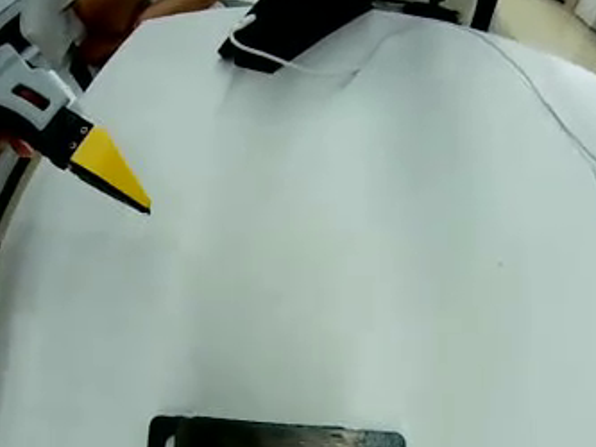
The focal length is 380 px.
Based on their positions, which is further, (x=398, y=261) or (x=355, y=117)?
(x=355, y=117)

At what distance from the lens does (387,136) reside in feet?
0.984

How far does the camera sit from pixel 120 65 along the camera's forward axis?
1.320 feet

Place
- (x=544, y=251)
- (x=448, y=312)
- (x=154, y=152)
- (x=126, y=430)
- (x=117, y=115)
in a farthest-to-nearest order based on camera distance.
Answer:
(x=117, y=115), (x=154, y=152), (x=544, y=251), (x=448, y=312), (x=126, y=430)

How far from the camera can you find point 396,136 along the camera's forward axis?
30.1 centimetres

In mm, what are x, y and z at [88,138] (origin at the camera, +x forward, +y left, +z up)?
(156, 95, 46)

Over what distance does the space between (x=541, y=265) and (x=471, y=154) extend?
108 mm

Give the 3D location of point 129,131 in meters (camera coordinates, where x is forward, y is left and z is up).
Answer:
(0.319, 0.150, 0.092)

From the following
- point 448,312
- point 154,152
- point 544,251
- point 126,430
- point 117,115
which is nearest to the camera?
point 126,430

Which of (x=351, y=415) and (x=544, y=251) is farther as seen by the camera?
(x=544, y=251)

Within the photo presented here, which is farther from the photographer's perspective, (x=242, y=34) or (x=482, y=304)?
(x=242, y=34)

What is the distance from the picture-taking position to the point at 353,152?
0.946ft

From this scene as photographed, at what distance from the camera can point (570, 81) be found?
40.2 centimetres

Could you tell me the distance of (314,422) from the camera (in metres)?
0.176

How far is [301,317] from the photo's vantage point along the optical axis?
0.694 feet

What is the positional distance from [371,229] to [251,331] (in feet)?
0.333

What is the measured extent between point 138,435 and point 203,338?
0.222ft

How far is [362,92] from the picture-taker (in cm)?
33.8

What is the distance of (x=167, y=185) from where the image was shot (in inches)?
10.82

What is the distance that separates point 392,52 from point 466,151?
0.540ft

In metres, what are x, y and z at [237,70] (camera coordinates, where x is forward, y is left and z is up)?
(0.365, 0.061, 0.160)

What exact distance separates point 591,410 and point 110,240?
1.148 feet

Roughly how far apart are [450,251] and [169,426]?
202 millimetres
